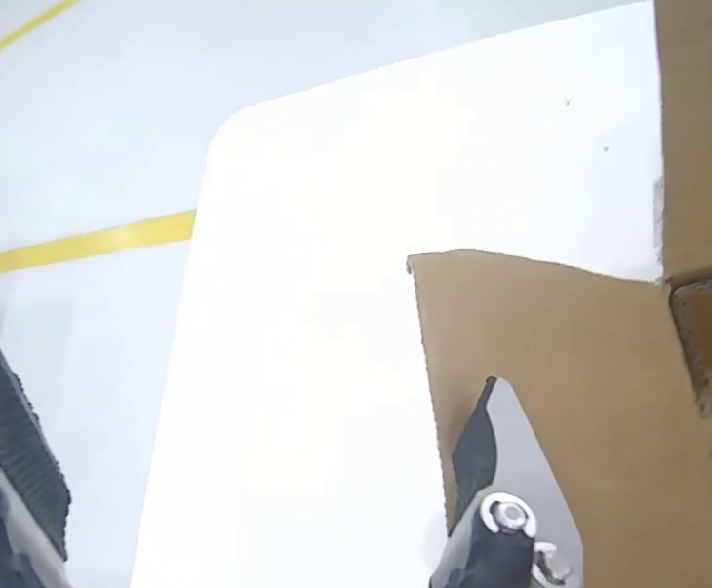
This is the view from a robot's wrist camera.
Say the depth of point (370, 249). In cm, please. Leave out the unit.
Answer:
44.5
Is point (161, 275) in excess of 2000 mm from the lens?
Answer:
No
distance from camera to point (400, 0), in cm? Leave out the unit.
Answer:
143.9
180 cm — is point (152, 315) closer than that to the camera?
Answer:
Yes
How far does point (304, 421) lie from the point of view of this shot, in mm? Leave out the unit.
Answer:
400
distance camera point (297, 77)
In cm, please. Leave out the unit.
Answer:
146.2
